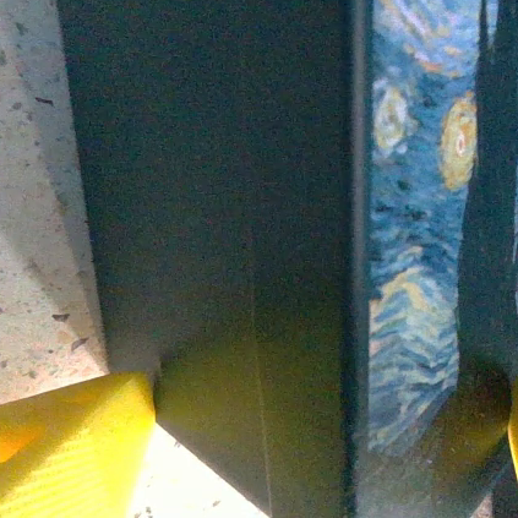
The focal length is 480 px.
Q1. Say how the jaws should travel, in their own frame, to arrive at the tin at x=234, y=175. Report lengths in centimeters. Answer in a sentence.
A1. Expressed in the hand's own frame, the displacement to the tin at x=234, y=175 is 1.1 cm left, 5.2 cm up and 1.5 cm back.

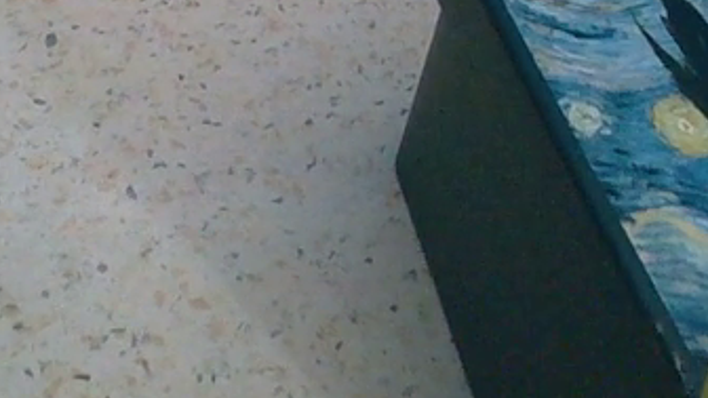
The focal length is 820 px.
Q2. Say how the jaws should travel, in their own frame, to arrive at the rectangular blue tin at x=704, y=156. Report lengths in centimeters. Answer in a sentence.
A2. Expressed in the hand's own frame, the displacement to the rectangular blue tin at x=704, y=156 is 6.1 cm right, 0.8 cm up and 3.8 cm forward.

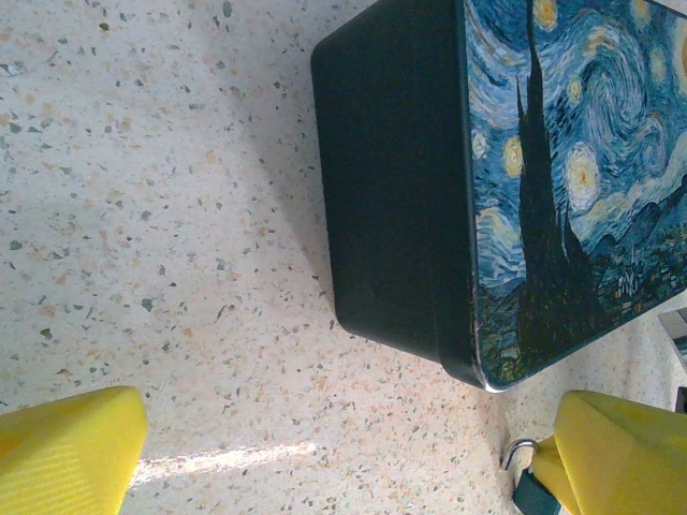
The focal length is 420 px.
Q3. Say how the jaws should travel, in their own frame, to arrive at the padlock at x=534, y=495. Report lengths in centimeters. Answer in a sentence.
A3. Expressed in the hand's own frame, the displacement to the padlock at x=534, y=495 is 11.2 cm right, 16.9 cm down and 9.2 cm forward.

